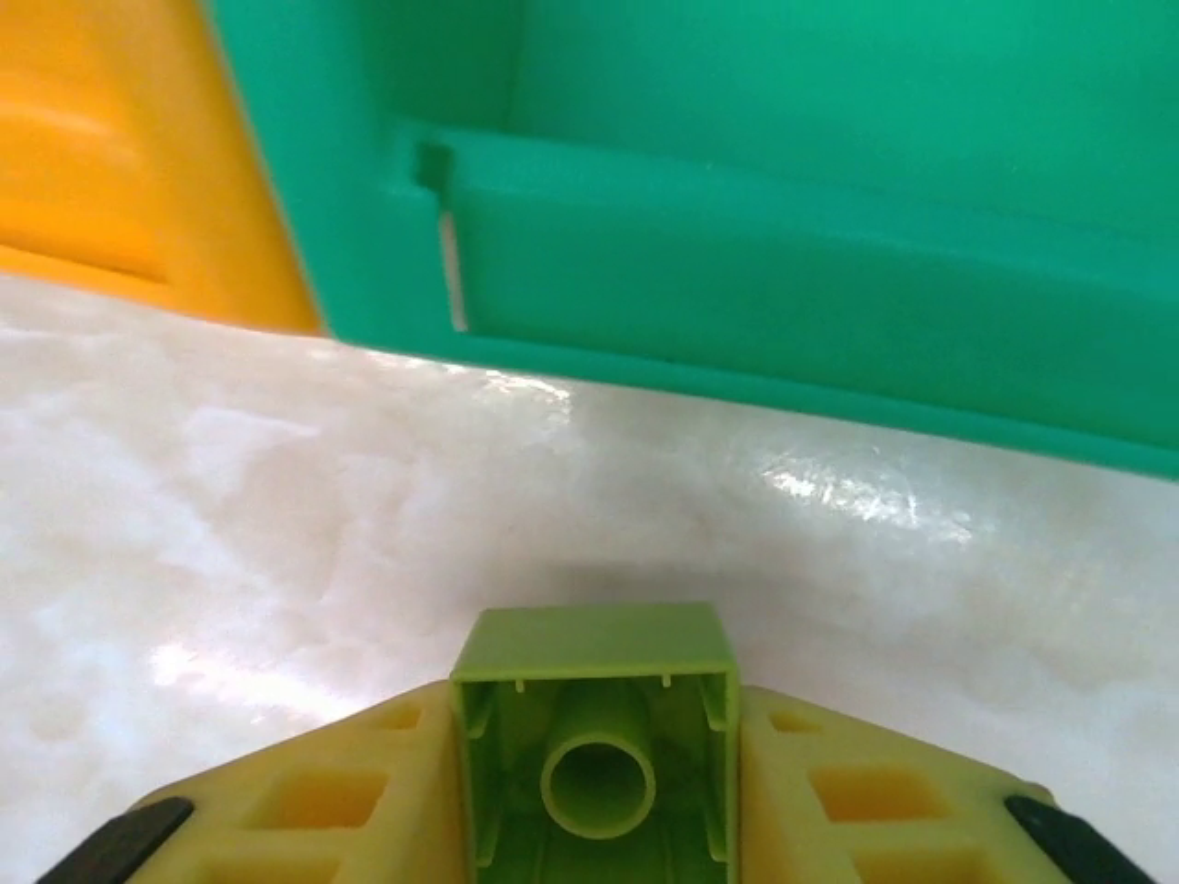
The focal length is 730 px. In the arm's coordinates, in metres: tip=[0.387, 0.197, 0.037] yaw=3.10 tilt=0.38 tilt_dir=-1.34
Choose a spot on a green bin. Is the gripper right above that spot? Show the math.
Green bin: pixel (793, 240)
Spot straight below the gripper: (594, 723)
Error right in the picture ≈ 0.020 m
Error up in the picture ≈ 0.056 m
Picture right, in the arm's axes = (cos(yaw), sin(yaw)) = (cos(3.10), sin(3.10)) = (-0.999, 0.042)
Picture up, in the arm's axes = (-sin(yaw), cos(yaw)) = (-0.042, -0.999)
Move = error right × picture right + error up × picture up = 0.020 × (-0.999, 0.042) + 0.056 × (-0.042, -0.999) = (-0.022, -0.055) m
Target = tip + move = (0.387, 0.197) + (-0.022, -0.055) = (0.365, 0.142) m
Distance to move = √((-0.022)² + (-0.055)²) = 0.059 m
Lined up (within 0.02 m)? 0.059 ≥ 0.02, so no
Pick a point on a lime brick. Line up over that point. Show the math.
Lime brick: pixel (594, 689)
Spot straight below the gripper: (594, 723)
Error right in the picture ≈ 0.001 m
Error up in the picture ≈ 0.006 m
Picture right, in the arm's axes = (cos(yaw), sin(yaw)) = (cos(3.10), sin(3.10)) = (-0.999, 0.042)
Picture up, in the arm's axes = (-sin(yaw), cos(yaw)) = (-0.042, -0.999)
Move = error right × picture right + error up × picture up = 0.001 × (-0.999, 0.042) + 0.006 × (-0.042, -0.999) = (-0.001, -0.006) m
Target = tip + move = (0.387, 0.197) + (-0.001, -0.006) = (0.386, 0.191) m
Distance to move = √((-0.001)² + (-0.006)²) = 0.006 m
Already lined up (within 0.02 m)? 0.006 < 0.02, so yes
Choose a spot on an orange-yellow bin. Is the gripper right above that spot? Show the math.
Orange-yellow bin: pixel (111, 150)
Spot straight below the gripper: (594, 723)
Error right in the picture ≈ -0.042 m
Error up in the picture ≈ 0.065 m
Picture right, in the arm's axes = (cos(yaw), sin(yaw)) = (cos(3.10), sin(3.10)) = (-0.999, 0.042)
Picture up, in the arm's axes = (-sin(yaw), cos(yaw)) = (-0.042, -0.999)
Move = error right × picture right + error up × picture up = -0.042 × (-0.999, 0.042) + 0.065 × (-0.042, -0.999) = (0.039, -0.067) m
Target = tip + move = (0.387, 0.197) + (0.039, -0.067) = (0.426, 0.130) m
Distance to move = √(0.039² + (-0.067)²) = 0.078 m
Lined up (within 0.02 m)? 0.078 ≥ 0.02, so no
